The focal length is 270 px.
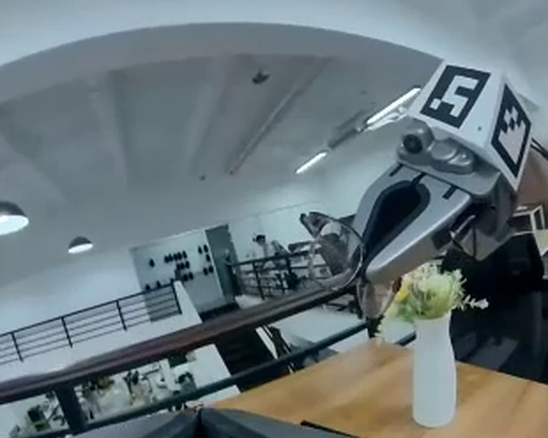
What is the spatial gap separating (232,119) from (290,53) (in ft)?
11.638

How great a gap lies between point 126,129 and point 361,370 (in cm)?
440.1

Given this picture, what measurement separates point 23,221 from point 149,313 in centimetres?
503.9

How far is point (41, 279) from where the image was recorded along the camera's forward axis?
193.69 inches

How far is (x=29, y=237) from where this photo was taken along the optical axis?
15.312 feet

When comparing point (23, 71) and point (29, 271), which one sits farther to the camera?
point (29, 271)

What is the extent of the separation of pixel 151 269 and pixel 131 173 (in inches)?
108.94

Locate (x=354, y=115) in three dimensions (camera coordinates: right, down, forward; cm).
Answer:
(181.3, -228.0, 614.4)

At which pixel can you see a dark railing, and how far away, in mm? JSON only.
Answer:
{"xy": [55, 380], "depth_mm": 584}

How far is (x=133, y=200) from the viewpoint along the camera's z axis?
611.9 cm

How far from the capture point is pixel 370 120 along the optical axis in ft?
17.299

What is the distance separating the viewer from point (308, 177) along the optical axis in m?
8.745

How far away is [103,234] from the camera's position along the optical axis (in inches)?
221.77

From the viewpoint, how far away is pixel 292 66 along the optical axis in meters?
3.960

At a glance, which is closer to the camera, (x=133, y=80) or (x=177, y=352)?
(x=177, y=352)

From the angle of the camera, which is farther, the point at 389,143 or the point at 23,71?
the point at 389,143

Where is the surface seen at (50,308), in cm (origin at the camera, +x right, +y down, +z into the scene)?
(-558.0, 208.0, 488.7)

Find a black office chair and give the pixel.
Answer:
(518, 336)

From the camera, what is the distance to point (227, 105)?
4.397m
